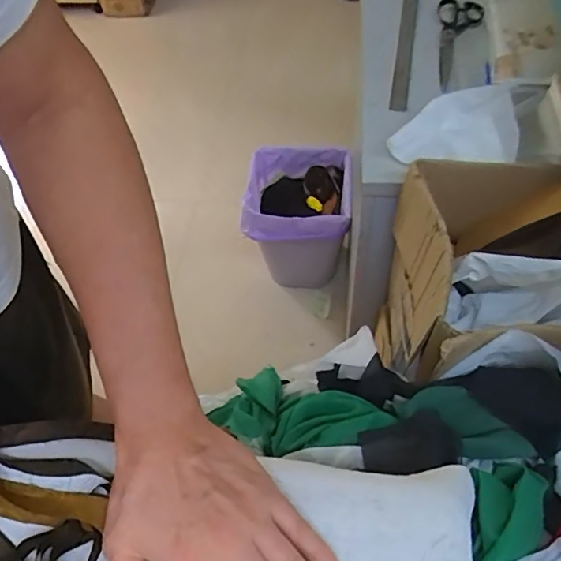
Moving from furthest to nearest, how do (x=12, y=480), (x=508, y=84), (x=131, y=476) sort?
(x=508, y=84) → (x=12, y=480) → (x=131, y=476)

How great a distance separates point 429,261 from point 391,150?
181 mm

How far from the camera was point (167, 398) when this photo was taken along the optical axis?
0.338 m

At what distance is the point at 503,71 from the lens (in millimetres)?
860

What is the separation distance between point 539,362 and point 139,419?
40.8cm

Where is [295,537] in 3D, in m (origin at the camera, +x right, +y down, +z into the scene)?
(0.009, 0.159, 0.315)

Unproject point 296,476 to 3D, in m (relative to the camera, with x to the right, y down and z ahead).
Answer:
(0.011, 0.135, 0.353)

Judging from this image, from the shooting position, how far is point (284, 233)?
111.3cm

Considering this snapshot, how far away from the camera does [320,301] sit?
1.317 metres

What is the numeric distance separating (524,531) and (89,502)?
36.5 centimetres

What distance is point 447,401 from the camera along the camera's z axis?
1.727ft

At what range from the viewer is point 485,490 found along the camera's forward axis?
0.480 metres

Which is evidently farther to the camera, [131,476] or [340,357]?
[340,357]

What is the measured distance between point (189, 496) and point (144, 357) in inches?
3.59

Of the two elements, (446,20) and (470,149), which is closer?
(470,149)

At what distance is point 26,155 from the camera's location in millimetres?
319

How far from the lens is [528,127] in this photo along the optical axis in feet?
2.682

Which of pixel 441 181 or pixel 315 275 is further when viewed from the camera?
pixel 315 275

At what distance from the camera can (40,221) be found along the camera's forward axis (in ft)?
1.110

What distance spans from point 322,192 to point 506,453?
839mm

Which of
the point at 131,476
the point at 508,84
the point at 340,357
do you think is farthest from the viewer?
the point at 508,84

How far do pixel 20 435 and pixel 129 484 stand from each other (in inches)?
4.65

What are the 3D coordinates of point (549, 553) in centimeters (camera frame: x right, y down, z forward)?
(22.7, 23.1, 43.6)
